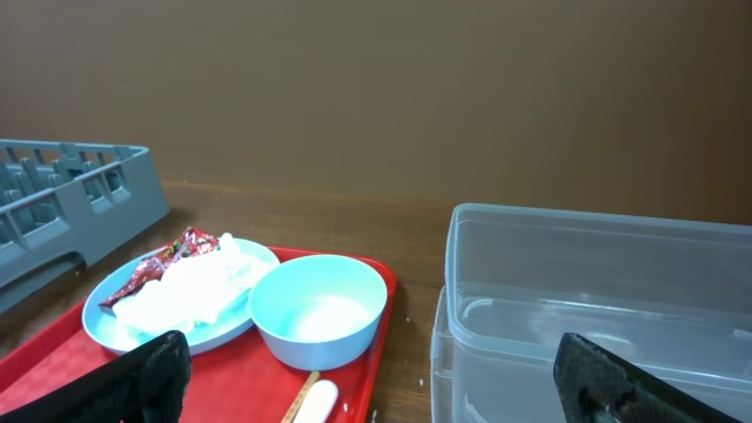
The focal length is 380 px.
Prompt: Relative to the pale blue plate at 111,335, is the gripper on the right or the left in this photo?
Response: right

Prompt: If the robot's other arm moved the light blue bowl at 317,301 into line with this gripper, toward which side of the image would it move it?
Response: right

